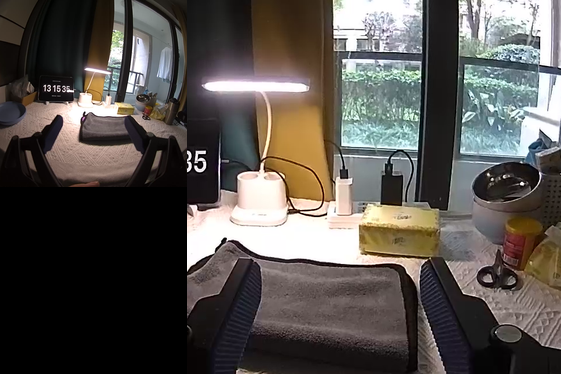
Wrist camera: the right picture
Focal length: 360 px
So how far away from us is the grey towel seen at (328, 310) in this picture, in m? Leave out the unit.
0.377
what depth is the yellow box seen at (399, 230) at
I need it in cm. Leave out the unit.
51.1
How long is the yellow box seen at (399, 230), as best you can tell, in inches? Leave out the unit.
4.7
